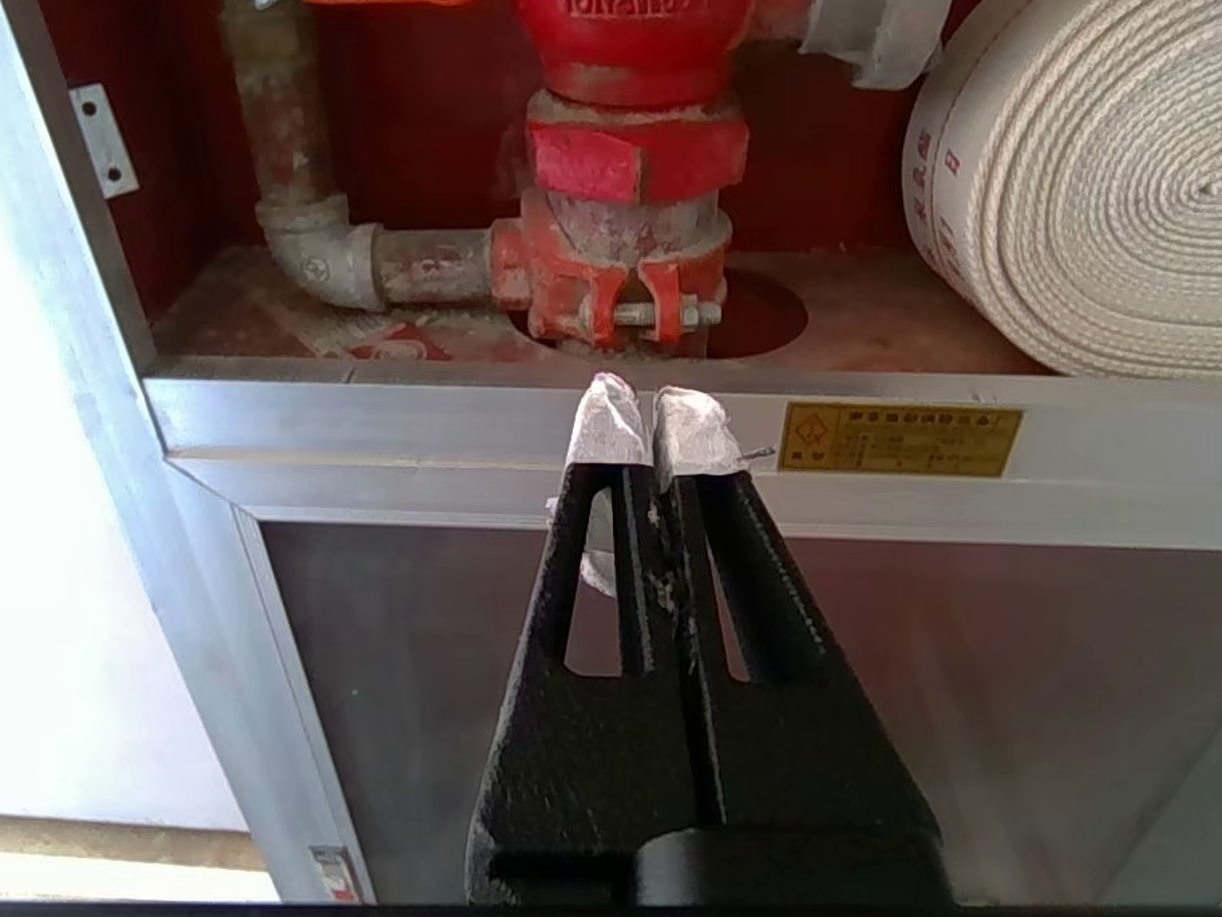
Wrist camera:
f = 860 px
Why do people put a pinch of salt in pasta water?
To season the pasta

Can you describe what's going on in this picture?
A black two-fingered gripper with white-wrapped tips points toward an open metal-framed cabinet with a red interior. Inside are red fittings joined to worn pipes, with a rolled-up pale hose on the right. The lower part of the cabinet front is a dark panel.

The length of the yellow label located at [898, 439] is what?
3.6 inches

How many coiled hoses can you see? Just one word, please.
One

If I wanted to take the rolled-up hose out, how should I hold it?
Support the whole roll with both hands so that it doesn't uncoil.

